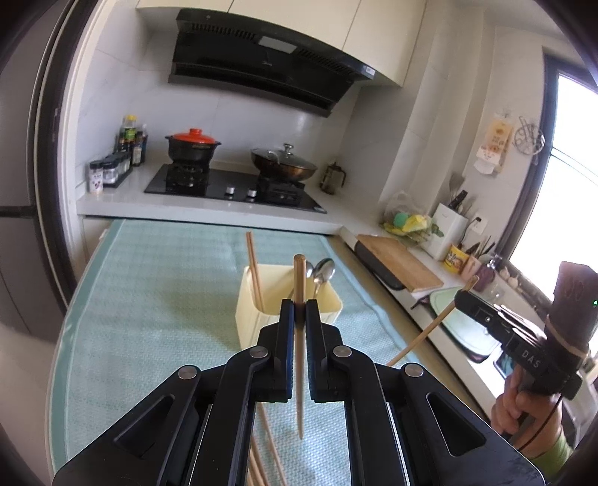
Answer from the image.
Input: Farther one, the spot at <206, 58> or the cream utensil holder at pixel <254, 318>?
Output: The spot at <206, 58>
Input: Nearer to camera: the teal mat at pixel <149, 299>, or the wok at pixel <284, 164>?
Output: The teal mat
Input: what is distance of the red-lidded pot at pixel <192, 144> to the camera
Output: 0.768 metres
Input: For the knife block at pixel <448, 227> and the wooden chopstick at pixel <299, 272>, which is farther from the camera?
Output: The knife block
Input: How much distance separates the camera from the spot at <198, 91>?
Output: 0.902 metres
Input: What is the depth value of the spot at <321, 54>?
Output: 0.707 metres
